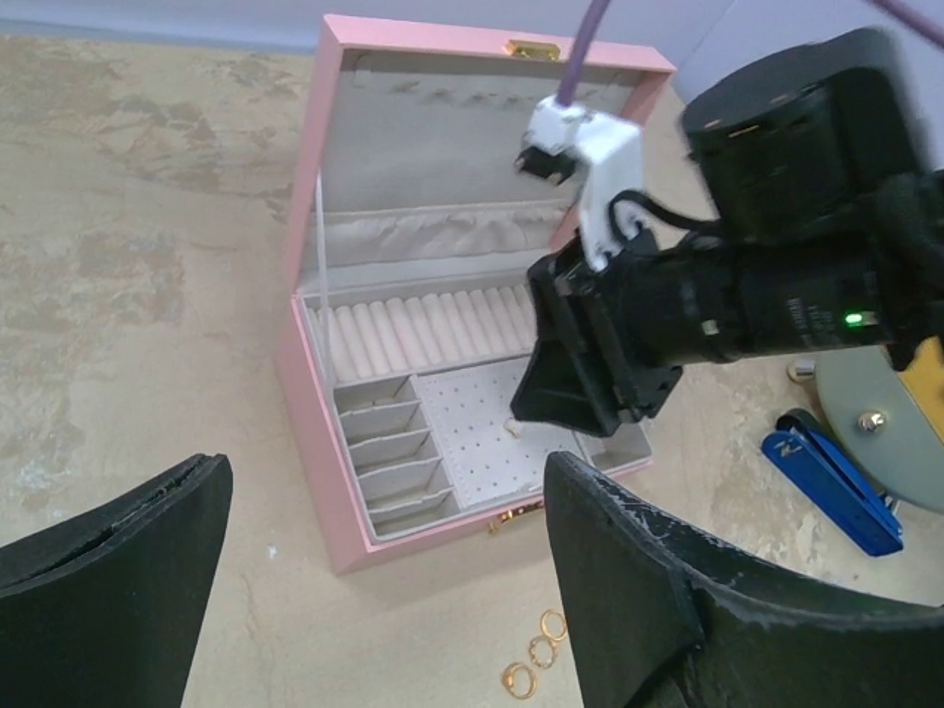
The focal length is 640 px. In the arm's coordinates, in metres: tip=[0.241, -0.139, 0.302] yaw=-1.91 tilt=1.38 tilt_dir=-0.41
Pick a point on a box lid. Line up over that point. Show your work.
Box lid: at (455, 140)
Going straight down, the gripper lands at: (241, 633)
Error right in the image ≈ 0.070 m
Error up in the image ≈ 0.260 m
Image right, in the arm's axes = (cos(yaw), sin(yaw)) = (cos(-1.91), sin(-1.91)) = (-0.333, -0.943)
Image up, in the arm's axes = (-sin(yaw), cos(yaw)) = (0.943, -0.333)
Move = error right × image right + error up × image up = 0.070 × (-0.333, -0.943) + 0.260 × (0.943, -0.333) = (0.222, -0.153) m
New position = tip + move = (0.241, -0.139) + (0.222, -0.153) = (0.463, -0.292) m
Distance to move = √(0.222² + (-0.153)²) = 0.270 m
Already lined up (within 0.02 m)? 0.270 ≥ 0.02, so no
